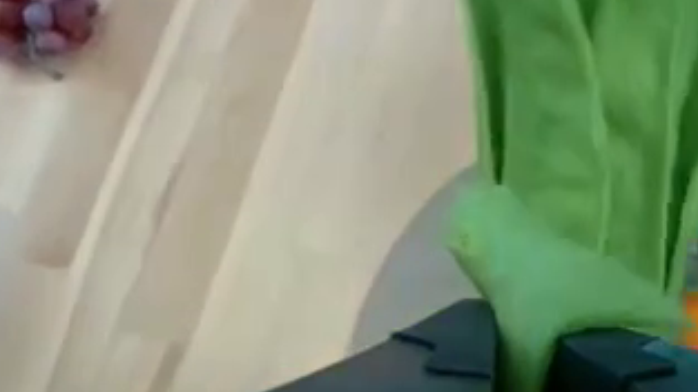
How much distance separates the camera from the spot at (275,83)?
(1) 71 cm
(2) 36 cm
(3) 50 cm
3
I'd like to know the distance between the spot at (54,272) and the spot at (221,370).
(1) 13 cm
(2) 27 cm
1
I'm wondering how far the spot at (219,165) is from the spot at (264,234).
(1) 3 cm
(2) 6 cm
2
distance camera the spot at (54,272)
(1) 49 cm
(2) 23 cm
1
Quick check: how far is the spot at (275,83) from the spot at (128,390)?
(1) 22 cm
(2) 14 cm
1
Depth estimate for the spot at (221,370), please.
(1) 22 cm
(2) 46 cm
2
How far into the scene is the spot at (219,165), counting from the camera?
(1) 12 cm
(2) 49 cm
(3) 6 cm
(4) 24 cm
2
